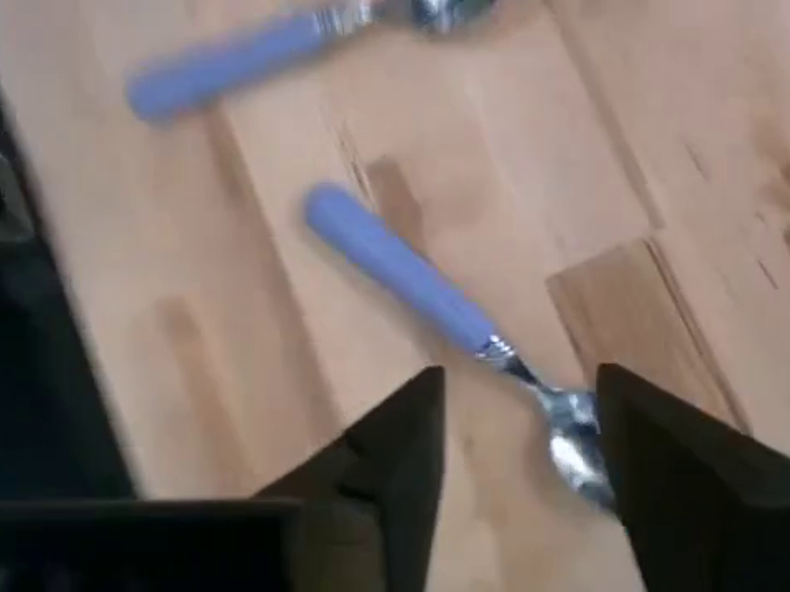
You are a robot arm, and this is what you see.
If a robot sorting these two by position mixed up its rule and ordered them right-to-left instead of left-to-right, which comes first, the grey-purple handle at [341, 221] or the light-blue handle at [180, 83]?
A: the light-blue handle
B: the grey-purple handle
B
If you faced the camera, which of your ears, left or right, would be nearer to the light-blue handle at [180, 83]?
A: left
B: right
B
